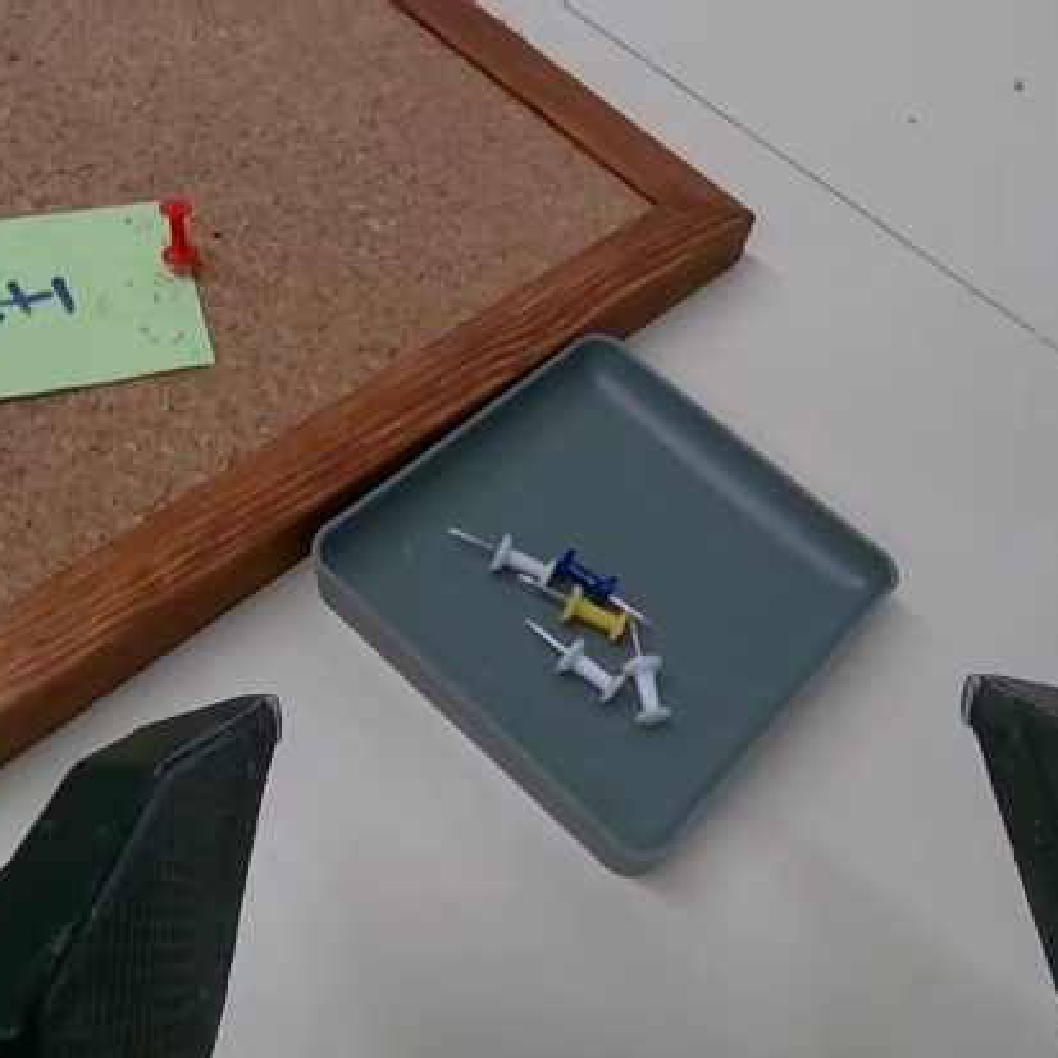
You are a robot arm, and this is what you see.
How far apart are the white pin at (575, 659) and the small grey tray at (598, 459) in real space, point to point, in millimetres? Roughly 51 millimetres in a straight line.
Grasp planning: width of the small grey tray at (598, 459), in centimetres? About 9.0 centimetres.
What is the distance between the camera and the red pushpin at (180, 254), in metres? Around 0.222 metres.
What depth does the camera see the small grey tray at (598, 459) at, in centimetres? 23.0 centimetres or so.
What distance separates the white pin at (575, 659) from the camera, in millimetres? I'd say 205 millimetres.
